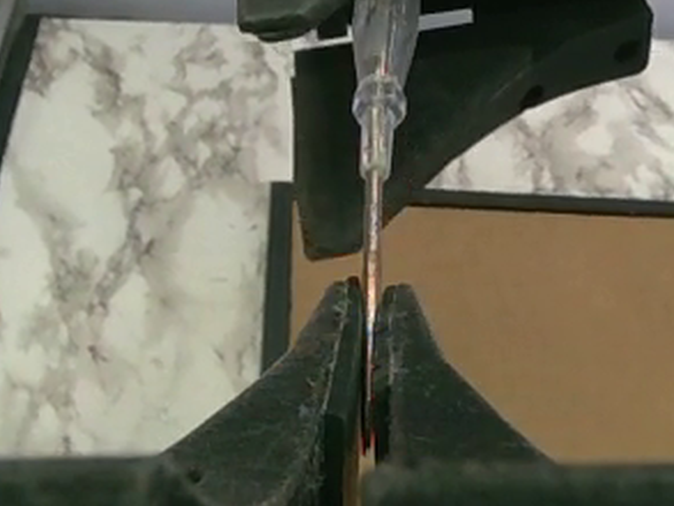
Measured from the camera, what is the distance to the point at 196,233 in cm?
59.8

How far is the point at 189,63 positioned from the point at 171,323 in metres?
0.280

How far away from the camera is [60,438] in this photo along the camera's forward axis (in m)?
0.481

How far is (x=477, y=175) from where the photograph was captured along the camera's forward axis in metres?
0.666

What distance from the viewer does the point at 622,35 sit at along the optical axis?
24.1cm

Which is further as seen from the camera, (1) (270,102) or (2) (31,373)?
(1) (270,102)

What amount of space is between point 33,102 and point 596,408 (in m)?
0.459

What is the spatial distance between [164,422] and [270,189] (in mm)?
196

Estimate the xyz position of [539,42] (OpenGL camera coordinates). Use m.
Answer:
(0.053, 0.056, -0.232)

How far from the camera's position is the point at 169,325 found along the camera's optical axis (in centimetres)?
54.1

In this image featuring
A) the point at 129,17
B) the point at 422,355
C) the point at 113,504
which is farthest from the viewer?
the point at 129,17

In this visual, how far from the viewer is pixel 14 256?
1.868ft

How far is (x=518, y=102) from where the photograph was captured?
230 millimetres

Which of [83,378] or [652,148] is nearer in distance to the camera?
[83,378]

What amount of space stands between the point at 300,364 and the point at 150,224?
506mm

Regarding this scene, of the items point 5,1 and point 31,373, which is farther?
point 5,1

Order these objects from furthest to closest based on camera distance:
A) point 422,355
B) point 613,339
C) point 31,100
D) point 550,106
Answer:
point 550,106
point 31,100
point 613,339
point 422,355

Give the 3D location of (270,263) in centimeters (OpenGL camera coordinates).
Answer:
(-4.1, -0.6, -57.1)

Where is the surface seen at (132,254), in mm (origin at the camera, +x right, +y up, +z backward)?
(-127, 0, -579)

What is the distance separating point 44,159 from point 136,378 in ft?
0.672

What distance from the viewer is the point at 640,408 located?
1.672 ft

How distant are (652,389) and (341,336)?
1.466ft

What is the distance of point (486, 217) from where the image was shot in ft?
2.025
